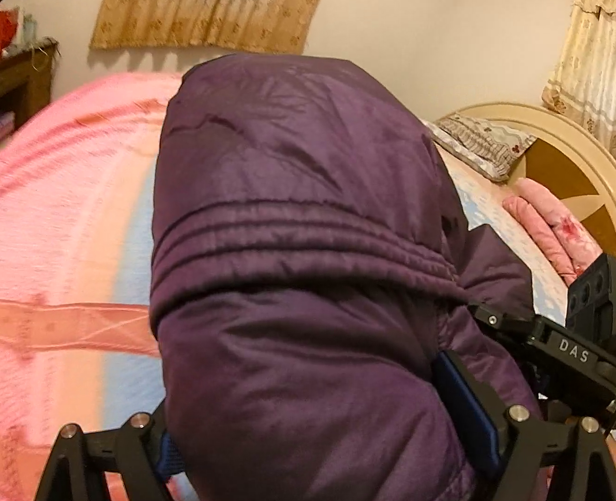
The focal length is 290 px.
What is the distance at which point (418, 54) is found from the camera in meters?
1.646

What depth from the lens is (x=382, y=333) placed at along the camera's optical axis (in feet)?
0.239

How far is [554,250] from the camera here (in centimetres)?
60.8

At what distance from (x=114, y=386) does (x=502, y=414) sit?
17.1 cm

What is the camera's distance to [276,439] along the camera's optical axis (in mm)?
51

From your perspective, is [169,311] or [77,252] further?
[77,252]

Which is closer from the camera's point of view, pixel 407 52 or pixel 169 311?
pixel 169 311

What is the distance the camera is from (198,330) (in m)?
0.065

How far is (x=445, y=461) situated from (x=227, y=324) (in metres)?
0.067

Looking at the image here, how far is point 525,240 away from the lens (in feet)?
2.144

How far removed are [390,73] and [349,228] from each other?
214.0cm

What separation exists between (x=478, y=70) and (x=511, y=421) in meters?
1.994

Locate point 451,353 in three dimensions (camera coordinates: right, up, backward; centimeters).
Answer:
(5.1, -3.6, -8.9)

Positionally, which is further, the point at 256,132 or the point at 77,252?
the point at 77,252

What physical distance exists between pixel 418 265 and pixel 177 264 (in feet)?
0.236

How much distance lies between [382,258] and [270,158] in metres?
0.045

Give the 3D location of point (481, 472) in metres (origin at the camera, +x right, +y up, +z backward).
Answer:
(0.048, -0.060, -0.050)

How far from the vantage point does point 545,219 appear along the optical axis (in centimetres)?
66.3

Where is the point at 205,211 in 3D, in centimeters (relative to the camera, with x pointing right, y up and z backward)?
(-2.8, 1.1, -7.7)

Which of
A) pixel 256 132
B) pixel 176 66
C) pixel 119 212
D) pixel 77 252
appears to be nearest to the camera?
pixel 256 132

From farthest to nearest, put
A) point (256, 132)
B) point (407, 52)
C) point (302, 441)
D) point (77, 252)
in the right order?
point (407, 52), point (77, 252), point (256, 132), point (302, 441)

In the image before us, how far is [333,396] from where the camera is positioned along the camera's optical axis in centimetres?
5.9

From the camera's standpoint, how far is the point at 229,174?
0.266 ft
